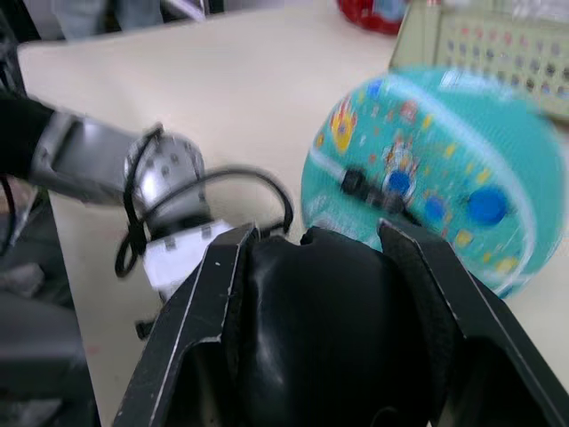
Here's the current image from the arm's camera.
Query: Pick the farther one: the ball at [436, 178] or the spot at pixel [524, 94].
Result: spot at pixel [524, 94]
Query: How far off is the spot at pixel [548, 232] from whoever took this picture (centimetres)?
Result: 19.5
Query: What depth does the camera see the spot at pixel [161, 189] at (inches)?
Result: 9.7
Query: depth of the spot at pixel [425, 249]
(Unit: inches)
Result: 2.8
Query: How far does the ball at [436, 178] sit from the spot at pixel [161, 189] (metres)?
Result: 0.181
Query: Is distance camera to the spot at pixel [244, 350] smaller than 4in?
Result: Yes.
